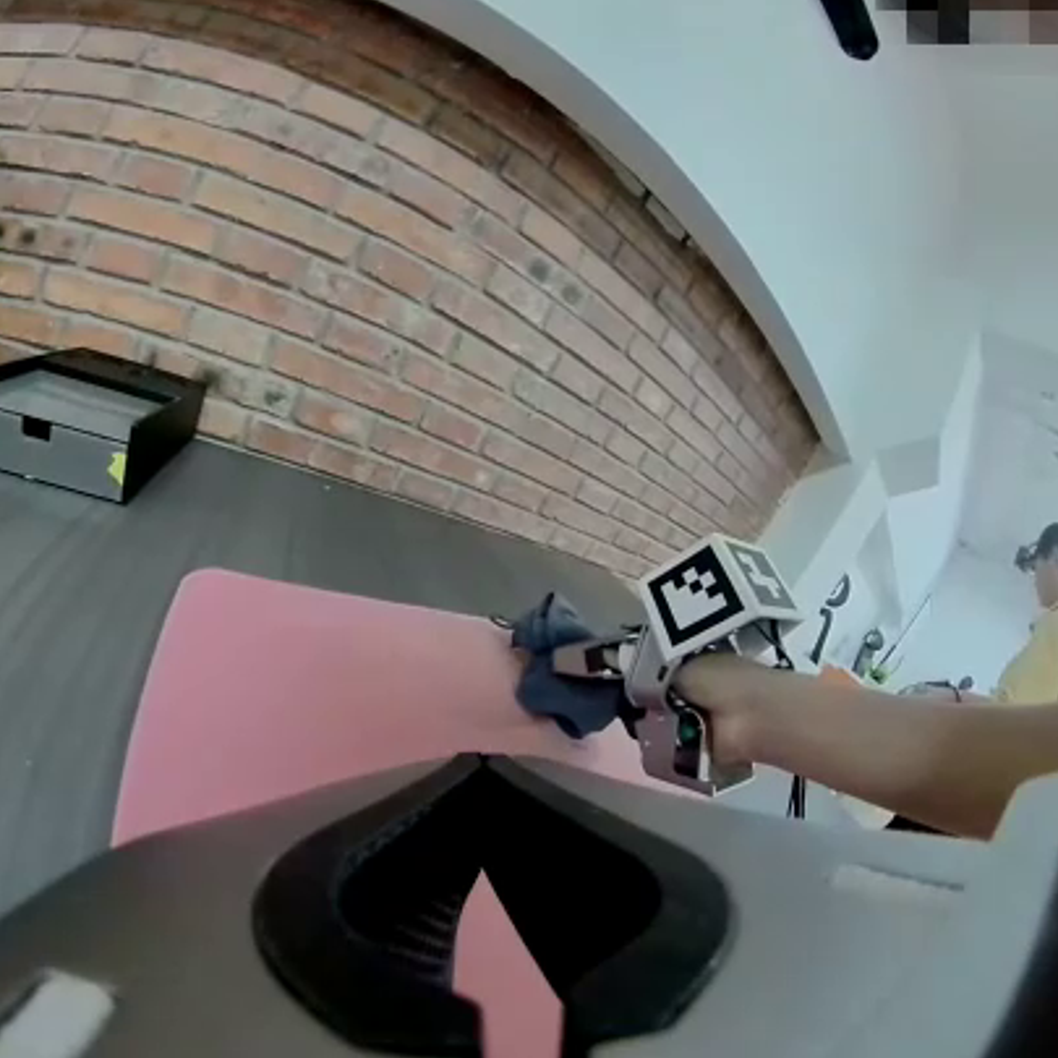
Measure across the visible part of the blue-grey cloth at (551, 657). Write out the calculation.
Physical size: about 12.4 cm
Endpoints: (527, 611), (591, 732)
Apparent size = sqrt((591 - 527)^2 + (732 - 611)^2) = 137 px
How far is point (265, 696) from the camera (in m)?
0.224
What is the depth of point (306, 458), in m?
0.575
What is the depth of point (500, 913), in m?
0.171
